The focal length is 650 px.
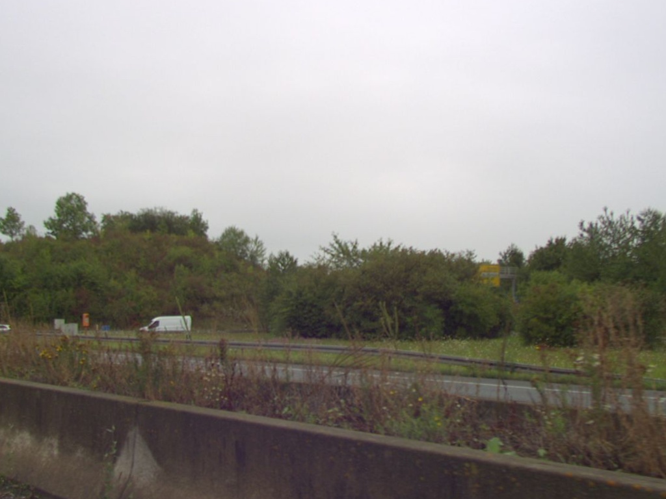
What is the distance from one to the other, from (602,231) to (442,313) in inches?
1607

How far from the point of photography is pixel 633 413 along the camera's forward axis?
12.0m

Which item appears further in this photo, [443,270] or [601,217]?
[601,217]

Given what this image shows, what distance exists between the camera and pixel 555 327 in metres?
34.3

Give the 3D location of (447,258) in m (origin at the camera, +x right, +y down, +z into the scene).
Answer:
(9.56, 0.82, 51.36)

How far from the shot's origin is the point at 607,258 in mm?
73499

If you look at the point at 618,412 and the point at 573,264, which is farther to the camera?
the point at 573,264

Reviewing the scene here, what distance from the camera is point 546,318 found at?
34453 millimetres

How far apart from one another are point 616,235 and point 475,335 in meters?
36.3

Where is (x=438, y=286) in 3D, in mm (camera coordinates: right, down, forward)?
(7314, 2427, 41893)

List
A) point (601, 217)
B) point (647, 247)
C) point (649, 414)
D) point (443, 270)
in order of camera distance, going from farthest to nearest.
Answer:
point (601, 217) → point (647, 247) → point (443, 270) → point (649, 414)

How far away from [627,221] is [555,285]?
44777 mm

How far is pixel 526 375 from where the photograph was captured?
21042 millimetres

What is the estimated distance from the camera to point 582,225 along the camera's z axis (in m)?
75.0

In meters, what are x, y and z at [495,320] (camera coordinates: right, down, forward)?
(11.09, 4.59, 42.60)

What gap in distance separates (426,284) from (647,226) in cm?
3890

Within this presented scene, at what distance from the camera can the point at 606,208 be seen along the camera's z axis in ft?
239

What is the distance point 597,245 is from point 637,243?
4.72 meters

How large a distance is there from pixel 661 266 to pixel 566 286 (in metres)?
25.1

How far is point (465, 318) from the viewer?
42434 millimetres

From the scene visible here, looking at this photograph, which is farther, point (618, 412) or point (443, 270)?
point (443, 270)

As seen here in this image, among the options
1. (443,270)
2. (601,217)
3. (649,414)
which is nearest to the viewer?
(649,414)

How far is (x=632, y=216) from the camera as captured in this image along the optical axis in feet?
241
